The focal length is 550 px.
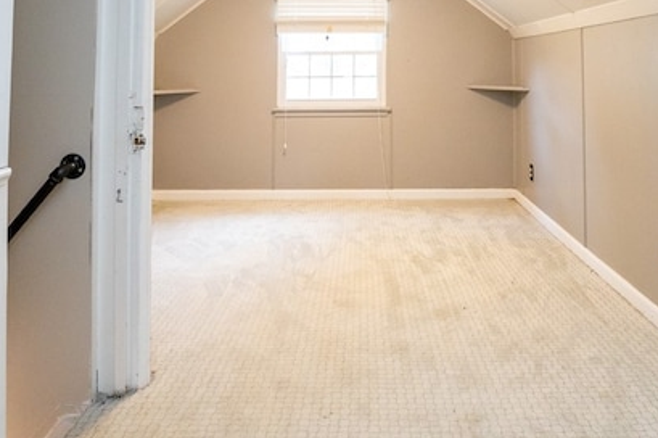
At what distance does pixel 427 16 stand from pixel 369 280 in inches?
112

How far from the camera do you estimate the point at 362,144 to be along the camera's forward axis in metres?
4.95

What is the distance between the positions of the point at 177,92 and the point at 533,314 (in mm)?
3729

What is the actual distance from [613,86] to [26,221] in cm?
250

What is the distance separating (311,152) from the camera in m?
5.00

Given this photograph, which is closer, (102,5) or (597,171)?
(102,5)

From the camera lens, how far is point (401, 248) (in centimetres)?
343

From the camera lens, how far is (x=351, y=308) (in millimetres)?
2494

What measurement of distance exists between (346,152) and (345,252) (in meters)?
1.77

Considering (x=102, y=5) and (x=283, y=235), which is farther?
(x=283, y=235)

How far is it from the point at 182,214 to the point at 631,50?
3.44 metres

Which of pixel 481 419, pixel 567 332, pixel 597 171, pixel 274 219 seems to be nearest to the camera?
pixel 481 419

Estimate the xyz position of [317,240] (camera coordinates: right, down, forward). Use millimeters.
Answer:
(-64, 139, 3674)

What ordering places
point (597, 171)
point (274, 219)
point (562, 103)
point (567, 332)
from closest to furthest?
point (567, 332)
point (597, 171)
point (562, 103)
point (274, 219)

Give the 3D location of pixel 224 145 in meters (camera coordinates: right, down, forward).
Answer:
(-0.91, -0.66, 5.05)

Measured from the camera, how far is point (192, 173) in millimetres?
5129

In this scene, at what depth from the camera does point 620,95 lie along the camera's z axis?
249cm

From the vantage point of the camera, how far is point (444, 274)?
2.91 m

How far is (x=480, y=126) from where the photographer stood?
4.78 m

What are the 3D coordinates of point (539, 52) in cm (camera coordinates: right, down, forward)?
(155, -123, 388)

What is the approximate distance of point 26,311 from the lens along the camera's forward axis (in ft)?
5.97

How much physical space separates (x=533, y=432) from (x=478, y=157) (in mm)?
3592
